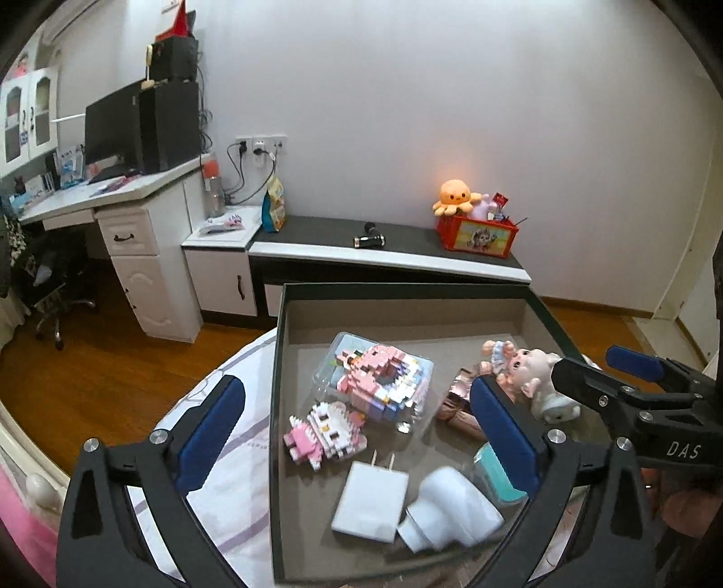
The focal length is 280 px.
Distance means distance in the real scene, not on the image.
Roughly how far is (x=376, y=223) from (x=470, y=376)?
44.50 inches

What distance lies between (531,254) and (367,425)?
157.2cm

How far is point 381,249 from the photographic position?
3.498 feet

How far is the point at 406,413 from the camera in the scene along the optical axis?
0.169 metres

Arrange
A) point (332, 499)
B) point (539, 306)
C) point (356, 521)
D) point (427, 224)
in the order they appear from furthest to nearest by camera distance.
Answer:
point (427, 224) → point (539, 306) → point (332, 499) → point (356, 521)

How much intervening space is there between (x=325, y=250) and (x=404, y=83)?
2.586 ft

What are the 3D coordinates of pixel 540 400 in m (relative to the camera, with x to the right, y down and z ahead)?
(0.162, 0.091, 0.192)

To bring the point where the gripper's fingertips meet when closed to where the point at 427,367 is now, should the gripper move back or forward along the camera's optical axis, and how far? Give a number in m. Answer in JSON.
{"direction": "forward", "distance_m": 0.082}

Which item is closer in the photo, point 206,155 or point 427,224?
point 206,155

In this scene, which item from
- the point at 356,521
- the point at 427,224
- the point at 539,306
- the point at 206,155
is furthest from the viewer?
the point at 427,224

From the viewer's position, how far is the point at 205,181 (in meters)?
1.022

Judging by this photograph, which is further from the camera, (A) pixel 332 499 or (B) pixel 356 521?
(A) pixel 332 499

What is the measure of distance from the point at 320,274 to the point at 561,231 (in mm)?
1370

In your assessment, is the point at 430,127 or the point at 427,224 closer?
the point at 430,127

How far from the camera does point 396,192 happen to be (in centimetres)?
120.3

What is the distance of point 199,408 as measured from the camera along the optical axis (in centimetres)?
7.8

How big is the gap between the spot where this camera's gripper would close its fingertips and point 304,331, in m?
0.146

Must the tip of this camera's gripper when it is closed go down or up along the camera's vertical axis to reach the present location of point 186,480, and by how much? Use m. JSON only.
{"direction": "down", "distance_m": 0.017}

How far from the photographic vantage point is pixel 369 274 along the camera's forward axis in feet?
3.413

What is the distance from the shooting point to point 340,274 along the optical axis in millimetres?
1041

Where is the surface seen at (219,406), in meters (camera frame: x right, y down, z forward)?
(-0.047, 0.038, 0.083)

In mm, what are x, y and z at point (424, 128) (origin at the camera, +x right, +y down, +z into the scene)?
(299, -725, 1013)

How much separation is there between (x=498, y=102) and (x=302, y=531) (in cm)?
144.1

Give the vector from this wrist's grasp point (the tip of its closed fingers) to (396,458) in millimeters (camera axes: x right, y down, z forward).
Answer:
(31, 85, 50)

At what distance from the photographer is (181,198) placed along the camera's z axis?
35.21 inches

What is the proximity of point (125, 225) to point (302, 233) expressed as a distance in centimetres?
72.6

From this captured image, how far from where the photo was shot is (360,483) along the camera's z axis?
145 mm
